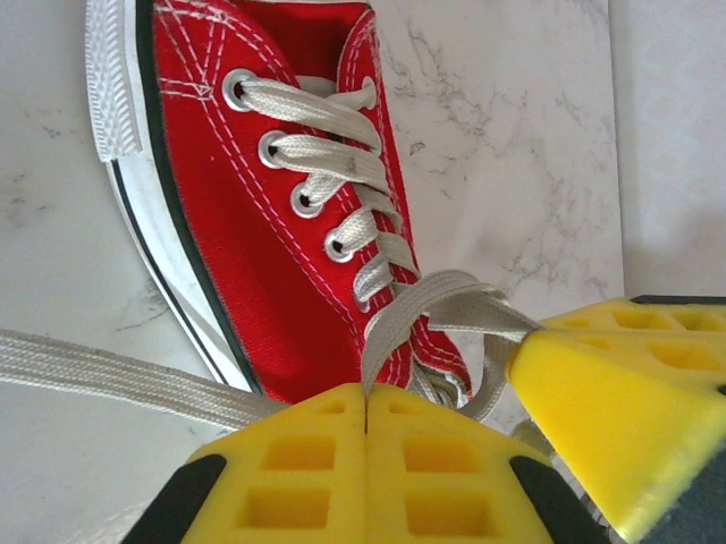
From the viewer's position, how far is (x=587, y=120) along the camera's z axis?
1.442 ft

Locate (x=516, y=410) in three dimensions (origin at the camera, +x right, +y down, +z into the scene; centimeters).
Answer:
(10.7, 9.8, 30.6)

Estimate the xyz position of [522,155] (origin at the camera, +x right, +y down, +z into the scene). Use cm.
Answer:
(11.7, -8.3, 32.1)

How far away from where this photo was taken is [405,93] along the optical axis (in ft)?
0.72

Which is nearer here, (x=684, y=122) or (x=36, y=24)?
(x=36, y=24)

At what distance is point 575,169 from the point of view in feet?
1.35

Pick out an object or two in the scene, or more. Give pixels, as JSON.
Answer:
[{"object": "flat white lace", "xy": [103, 375]}]

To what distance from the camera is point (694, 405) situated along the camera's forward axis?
73 mm

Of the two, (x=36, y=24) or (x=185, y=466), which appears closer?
(x=185, y=466)

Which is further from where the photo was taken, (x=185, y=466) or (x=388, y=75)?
(x=388, y=75)

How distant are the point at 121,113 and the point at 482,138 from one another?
22.3cm

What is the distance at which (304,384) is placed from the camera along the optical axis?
124 millimetres

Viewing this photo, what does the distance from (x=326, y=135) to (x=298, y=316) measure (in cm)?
5.0

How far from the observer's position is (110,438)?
11.9cm

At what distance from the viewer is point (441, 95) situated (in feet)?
0.80

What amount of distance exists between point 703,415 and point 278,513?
6.9cm

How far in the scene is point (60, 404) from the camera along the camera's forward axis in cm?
11.0

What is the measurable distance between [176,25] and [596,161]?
1.529 ft
